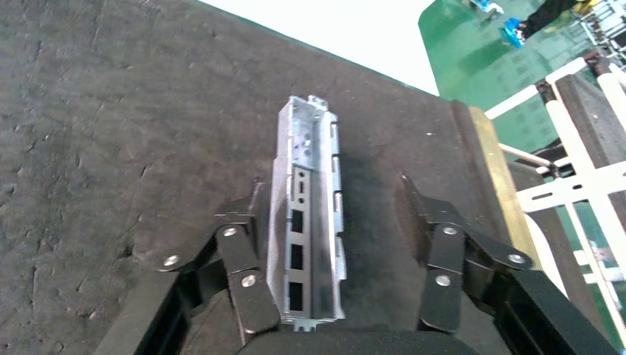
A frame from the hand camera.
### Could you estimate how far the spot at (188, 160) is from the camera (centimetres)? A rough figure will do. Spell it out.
Sixteen centimetres

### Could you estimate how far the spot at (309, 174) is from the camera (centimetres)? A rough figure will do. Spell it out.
Seventeen centimetres

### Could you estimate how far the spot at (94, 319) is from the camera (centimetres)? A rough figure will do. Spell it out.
Twelve centimetres

